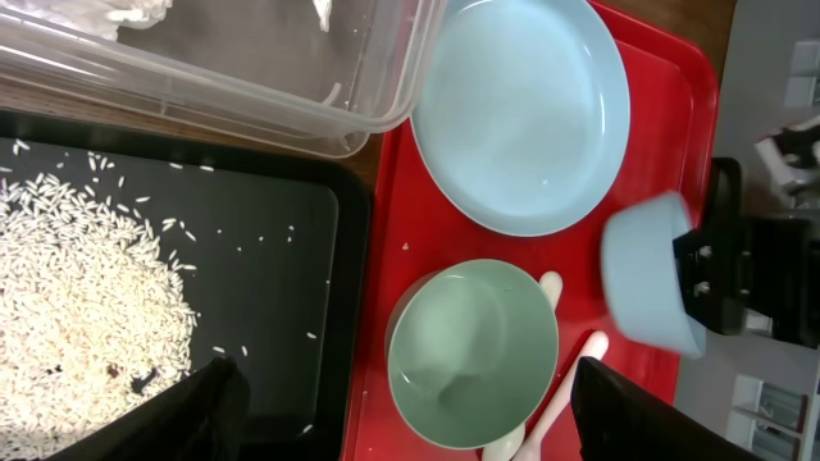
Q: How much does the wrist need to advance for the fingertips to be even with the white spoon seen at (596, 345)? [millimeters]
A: Estimated 195 mm.
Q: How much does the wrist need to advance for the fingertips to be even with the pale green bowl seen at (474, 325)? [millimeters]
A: Estimated 173 mm.
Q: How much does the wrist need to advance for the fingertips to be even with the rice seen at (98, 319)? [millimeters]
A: Estimated 109 mm.
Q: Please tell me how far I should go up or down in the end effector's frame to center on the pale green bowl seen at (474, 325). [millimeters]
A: It's 124 mm down in the gripper's frame.
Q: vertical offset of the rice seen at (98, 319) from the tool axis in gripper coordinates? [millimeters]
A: The up/down offset of the rice seen at (98, 319) from the tool axis, in gripper coordinates, is 69 mm down.
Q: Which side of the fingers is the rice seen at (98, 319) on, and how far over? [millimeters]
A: Approximately 170 mm left.
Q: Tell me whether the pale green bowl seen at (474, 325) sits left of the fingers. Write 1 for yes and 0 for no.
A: 0
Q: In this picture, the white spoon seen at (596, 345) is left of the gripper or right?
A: Looks like right.
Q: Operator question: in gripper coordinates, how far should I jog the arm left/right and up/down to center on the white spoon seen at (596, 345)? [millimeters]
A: It's 153 mm right and 162 mm down in the gripper's frame.
